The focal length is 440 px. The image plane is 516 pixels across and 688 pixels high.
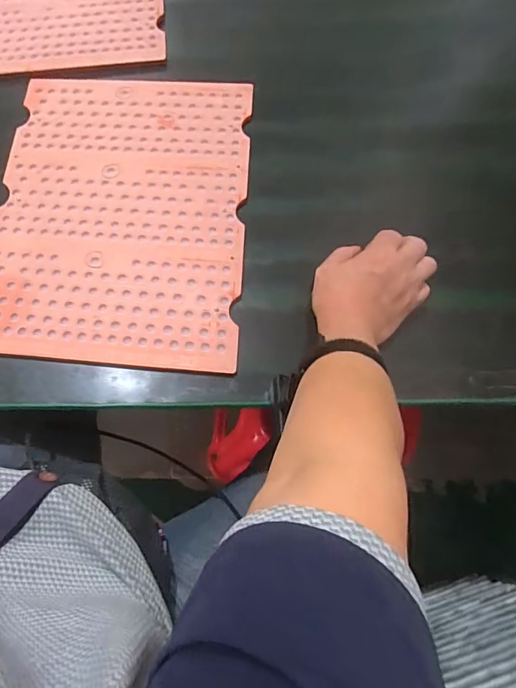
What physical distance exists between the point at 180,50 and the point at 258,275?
378 millimetres

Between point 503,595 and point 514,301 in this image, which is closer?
point 514,301

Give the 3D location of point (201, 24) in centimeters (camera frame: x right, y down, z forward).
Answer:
(-9.5, -46.5, 64.6)

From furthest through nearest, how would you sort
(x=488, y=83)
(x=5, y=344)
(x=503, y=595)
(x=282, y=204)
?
(x=503, y=595) > (x=488, y=83) > (x=282, y=204) > (x=5, y=344)

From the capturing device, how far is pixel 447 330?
1.690 feet

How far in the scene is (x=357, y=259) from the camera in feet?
1.54

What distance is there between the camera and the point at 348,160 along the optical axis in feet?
1.86

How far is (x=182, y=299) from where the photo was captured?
1.547 ft

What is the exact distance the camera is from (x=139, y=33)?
601 mm

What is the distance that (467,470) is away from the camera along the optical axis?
1.27 metres

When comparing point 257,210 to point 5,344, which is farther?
point 257,210

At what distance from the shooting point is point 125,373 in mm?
440

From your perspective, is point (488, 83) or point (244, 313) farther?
point (488, 83)

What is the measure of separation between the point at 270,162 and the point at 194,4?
31.1cm

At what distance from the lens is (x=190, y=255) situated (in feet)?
1.61

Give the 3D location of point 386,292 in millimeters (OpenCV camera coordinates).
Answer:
(109, -48, 458)

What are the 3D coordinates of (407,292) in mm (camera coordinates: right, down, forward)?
(132, -49, 473)

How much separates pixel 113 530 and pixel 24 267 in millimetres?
302

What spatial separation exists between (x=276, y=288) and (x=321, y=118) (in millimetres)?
254

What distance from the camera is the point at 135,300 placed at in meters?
0.46

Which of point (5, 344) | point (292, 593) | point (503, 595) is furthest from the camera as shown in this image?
point (503, 595)

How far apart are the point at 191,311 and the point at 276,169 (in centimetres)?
21.6

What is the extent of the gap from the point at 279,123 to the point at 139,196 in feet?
0.68
